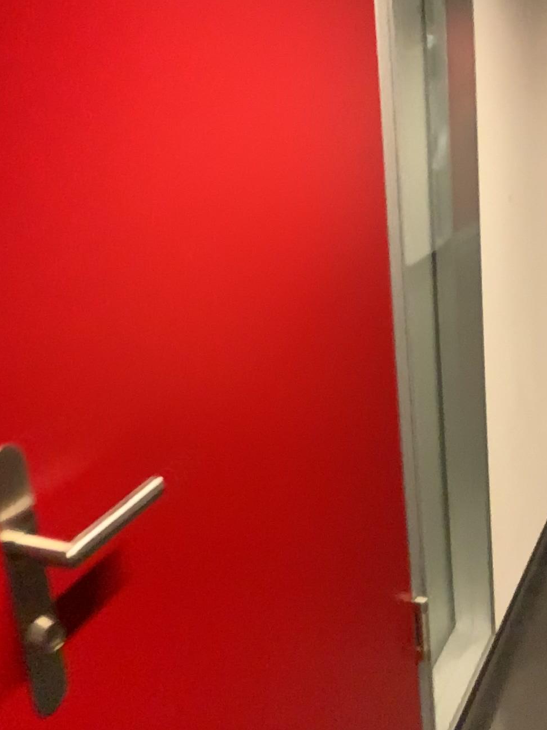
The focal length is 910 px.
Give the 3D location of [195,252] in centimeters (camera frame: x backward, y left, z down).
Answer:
(-91, 8, -11)

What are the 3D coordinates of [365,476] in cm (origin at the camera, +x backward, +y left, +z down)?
(-139, -14, 17)

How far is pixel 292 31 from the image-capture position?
1.09 metres

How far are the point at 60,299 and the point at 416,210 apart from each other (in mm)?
1237

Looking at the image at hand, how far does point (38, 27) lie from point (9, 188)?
13 centimetres

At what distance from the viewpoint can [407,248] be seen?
183cm

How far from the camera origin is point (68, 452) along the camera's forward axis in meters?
0.75

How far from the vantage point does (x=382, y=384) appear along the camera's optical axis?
1.44 meters

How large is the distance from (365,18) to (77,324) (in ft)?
2.54

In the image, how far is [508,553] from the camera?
227cm

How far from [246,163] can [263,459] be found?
0.34 meters

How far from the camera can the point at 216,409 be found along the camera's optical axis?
0.97m

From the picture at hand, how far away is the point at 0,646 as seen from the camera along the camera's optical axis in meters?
0.68

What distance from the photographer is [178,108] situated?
2.86ft

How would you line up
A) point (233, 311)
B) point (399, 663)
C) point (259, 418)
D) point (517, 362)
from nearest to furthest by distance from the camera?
1. point (233, 311)
2. point (259, 418)
3. point (399, 663)
4. point (517, 362)

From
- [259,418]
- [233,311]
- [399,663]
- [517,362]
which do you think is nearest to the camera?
[233,311]

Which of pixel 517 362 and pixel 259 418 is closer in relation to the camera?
pixel 259 418

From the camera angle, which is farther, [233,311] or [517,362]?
[517,362]

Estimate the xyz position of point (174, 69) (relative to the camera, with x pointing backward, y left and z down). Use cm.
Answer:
(-86, 9, -28)

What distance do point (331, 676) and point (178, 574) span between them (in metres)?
0.48

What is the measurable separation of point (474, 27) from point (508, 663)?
4.73 feet

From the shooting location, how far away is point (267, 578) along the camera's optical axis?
1.10 m
